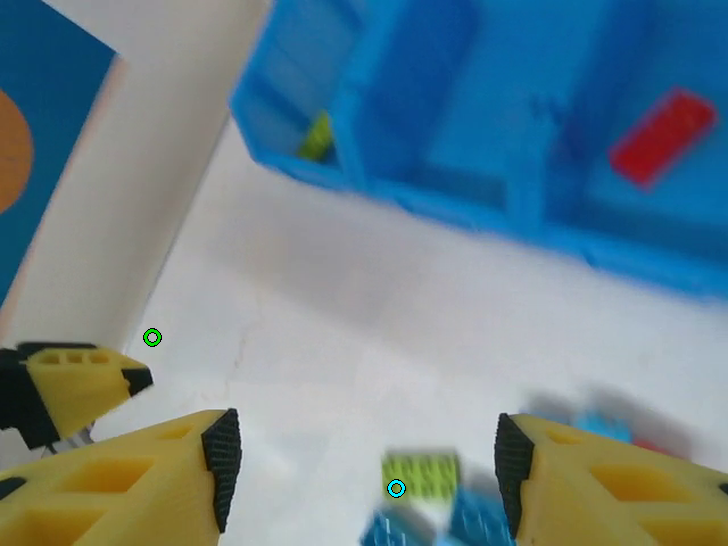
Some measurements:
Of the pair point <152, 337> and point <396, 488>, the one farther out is point <152, 337>.
